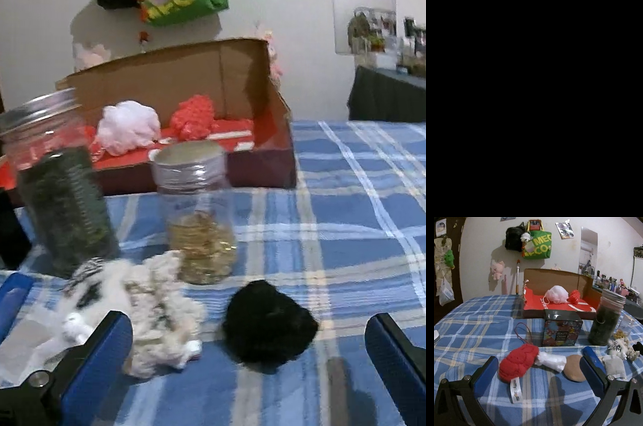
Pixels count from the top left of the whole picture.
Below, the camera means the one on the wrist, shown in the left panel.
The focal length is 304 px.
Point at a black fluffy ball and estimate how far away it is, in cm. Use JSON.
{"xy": [269, 327], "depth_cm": 12.5}
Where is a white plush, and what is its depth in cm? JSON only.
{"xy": [156, 316], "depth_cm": 15.1}
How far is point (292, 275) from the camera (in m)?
0.183
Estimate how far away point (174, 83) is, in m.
0.449
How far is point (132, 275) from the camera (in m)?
0.164
